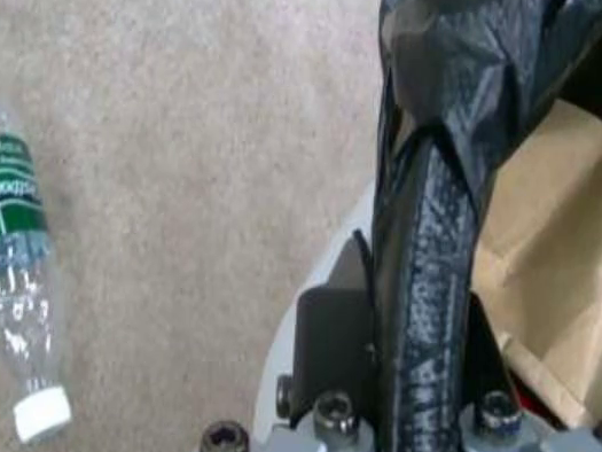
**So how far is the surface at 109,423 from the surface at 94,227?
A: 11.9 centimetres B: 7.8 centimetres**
A

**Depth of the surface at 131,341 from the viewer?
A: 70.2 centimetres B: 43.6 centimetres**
B

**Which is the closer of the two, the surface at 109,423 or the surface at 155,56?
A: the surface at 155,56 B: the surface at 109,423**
B

